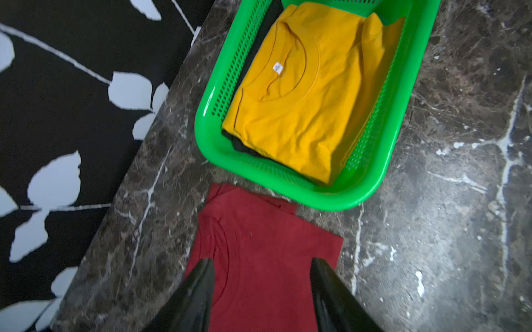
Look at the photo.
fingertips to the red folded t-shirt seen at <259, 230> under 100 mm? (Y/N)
N
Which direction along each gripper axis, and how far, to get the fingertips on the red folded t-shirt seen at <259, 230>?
left by 6 mm, down by 155 mm, forward by 174 mm
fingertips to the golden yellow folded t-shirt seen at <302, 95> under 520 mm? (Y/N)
Y
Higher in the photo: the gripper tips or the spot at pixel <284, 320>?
the gripper tips
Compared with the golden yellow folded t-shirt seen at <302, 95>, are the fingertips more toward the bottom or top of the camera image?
bottom
